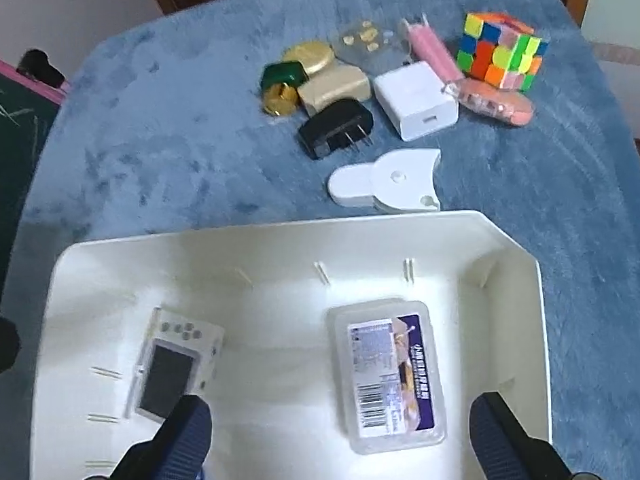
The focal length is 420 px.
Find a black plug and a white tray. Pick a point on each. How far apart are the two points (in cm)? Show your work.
Black plug: at (336, 128), depth: about 32.1 cm
White tray: at (78, 285), depth: about 27.1 cm
Gap in the image plane: about 23.1 cm
Depth gap = 32.1 - 27.1 = 5.0 cm
Straight-line distance = sqrt(gap in the image plane^2 + depth gap^2) = sqrt(23.1^2 + 5.0^2) = 23.6 cm
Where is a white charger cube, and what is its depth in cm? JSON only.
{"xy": [414, 101], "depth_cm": 31.0}
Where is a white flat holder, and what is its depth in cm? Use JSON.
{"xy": [384, 179], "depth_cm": 30.3}
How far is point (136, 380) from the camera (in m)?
0.281
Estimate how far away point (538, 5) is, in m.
0.365
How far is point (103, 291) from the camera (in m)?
0.298
